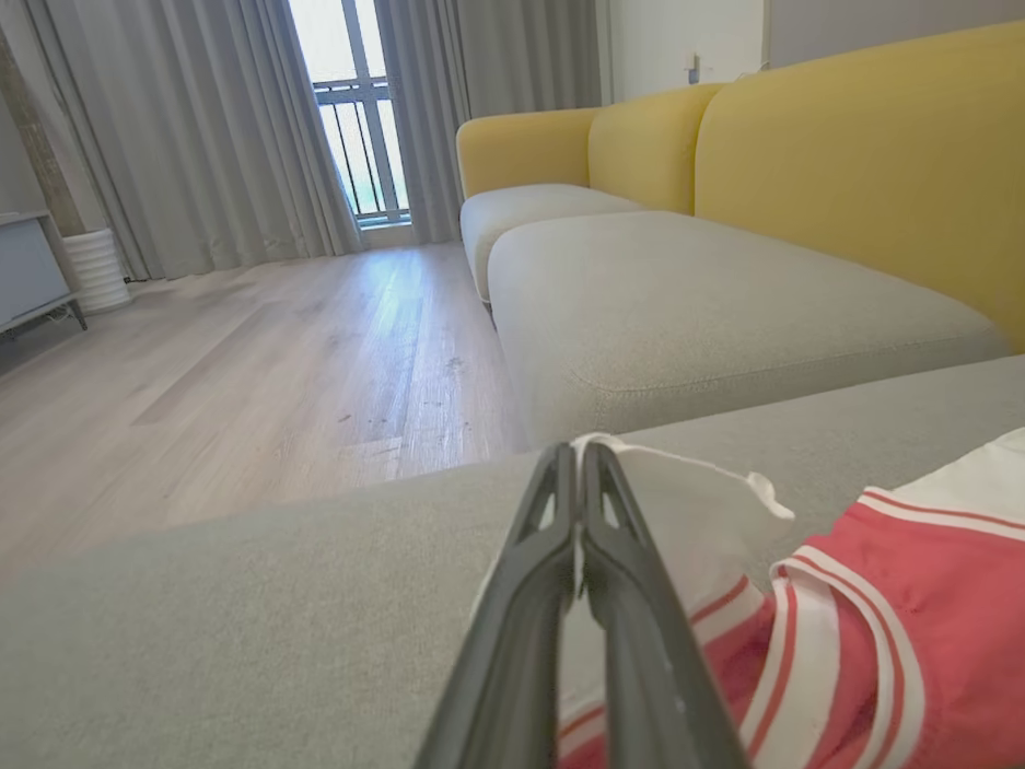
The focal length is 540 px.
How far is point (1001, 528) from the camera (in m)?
0.215
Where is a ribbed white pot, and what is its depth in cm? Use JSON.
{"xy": [96, 268], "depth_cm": 241.5}
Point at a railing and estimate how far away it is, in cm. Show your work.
Pixel: (362, 141)
Edge pixels: (333, 157), (397, 146)
Size in pixels = sqrt((397 - 333)^2 + (157 - 146)^2) = 65 px
True size: about 39.3 cm
Distance from the camera = focal length * true size / size in pixels = 540 * 39.3 / 65 = 326.5 cm
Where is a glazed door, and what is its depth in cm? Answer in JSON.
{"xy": [357, 66], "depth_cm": 306.0}
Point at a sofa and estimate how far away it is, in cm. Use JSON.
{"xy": [730, 317], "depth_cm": 62.6}
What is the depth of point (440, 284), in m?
2.411
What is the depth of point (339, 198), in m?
3.234
